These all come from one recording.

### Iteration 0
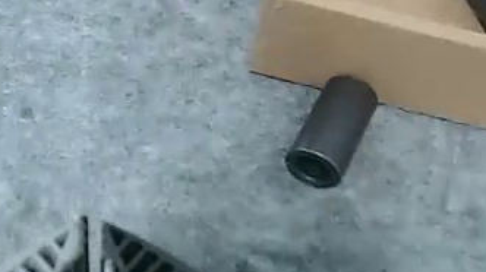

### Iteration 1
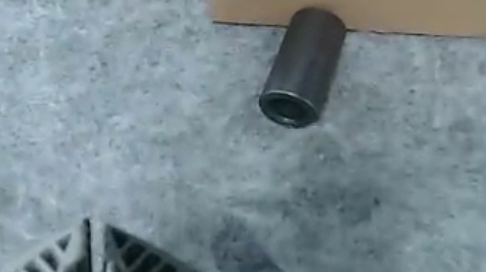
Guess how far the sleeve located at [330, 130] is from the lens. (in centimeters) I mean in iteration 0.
19.5 centimeters

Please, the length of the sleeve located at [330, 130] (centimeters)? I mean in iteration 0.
3.7 centimeters

